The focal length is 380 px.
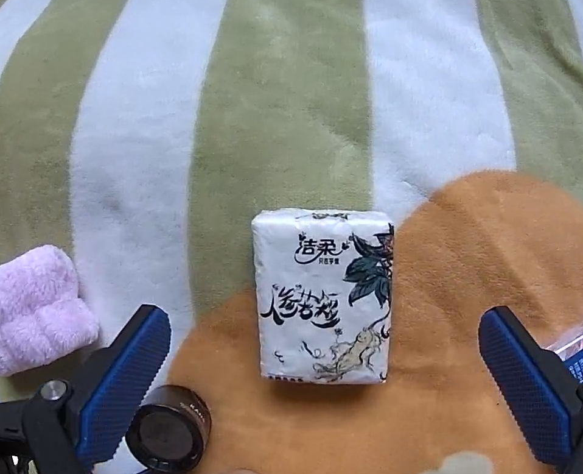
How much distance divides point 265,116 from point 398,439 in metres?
0.137

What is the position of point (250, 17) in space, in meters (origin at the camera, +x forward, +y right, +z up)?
(0.156, -0.021, 0.103)

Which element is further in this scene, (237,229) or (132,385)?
(237,229)

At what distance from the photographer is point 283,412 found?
129 mm

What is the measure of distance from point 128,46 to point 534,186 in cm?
20.0

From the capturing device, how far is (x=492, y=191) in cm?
14.1

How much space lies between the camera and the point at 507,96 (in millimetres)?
151

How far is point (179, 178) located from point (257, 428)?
0.099m

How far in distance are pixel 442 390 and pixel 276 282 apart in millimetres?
76

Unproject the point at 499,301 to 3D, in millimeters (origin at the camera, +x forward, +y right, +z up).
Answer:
(133, 83, -28)

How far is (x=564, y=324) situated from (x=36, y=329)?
0.732ft

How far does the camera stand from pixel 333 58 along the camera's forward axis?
15.3 cm

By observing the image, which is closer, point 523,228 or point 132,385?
point 132,385

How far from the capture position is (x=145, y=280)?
135 millimetres

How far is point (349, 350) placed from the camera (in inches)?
4.81

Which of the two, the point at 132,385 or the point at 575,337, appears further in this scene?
the point at 575,337

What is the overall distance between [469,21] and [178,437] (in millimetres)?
239

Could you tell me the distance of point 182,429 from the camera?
0.124 meters

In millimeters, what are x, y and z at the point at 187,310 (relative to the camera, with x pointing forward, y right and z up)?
(134, -39, -27)

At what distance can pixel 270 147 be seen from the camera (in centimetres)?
14.4

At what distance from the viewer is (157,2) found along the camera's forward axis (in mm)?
157
